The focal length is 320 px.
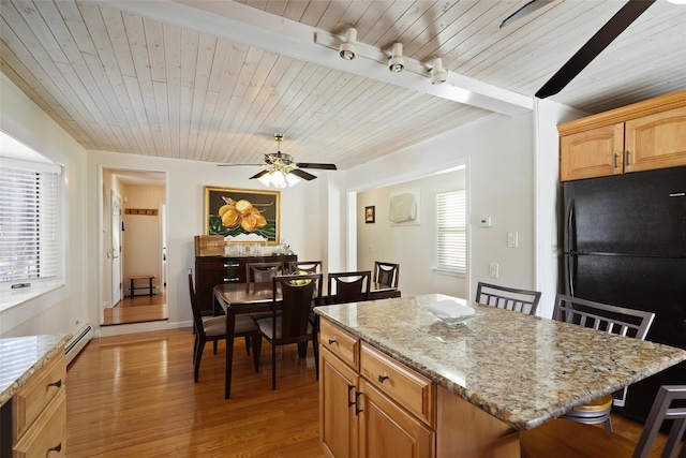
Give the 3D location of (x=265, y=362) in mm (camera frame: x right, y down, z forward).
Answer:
(-818, 1400, 3406)

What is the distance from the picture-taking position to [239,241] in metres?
5.07

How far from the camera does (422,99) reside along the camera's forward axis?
2604 millimetres

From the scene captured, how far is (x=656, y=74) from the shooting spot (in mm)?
2158

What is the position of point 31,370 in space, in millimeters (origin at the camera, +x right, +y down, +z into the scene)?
(-1104, 501, 1146)

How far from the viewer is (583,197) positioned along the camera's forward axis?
2480 millimetres

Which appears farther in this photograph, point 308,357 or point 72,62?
point 308,357

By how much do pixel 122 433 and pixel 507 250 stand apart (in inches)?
127

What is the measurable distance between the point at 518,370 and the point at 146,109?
3231 millimetres

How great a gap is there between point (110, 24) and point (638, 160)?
334cm

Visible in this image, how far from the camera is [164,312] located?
5.04m

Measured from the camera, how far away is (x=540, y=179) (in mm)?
2596

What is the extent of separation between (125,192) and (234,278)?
391 centimetres

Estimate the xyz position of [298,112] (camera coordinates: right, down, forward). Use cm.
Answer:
(-39, -103, 285)

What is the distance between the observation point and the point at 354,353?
1.48m

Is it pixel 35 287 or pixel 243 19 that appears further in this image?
pixel 35 287

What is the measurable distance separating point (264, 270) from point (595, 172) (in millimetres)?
3563

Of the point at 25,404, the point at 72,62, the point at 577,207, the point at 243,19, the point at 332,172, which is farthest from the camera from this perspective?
the point at 332,172

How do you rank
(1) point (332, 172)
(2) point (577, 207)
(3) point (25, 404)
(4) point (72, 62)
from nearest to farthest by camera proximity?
1. (3) point (25, 404)
2. (4) point (72, 62)
3. (2) point (577, 207)
4. (1) point (332, 172)

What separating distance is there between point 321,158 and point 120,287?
15.4 ft

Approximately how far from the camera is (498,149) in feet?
9.52

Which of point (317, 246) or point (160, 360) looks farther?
point (317, 246)

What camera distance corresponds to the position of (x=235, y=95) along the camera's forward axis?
2500 millimetres
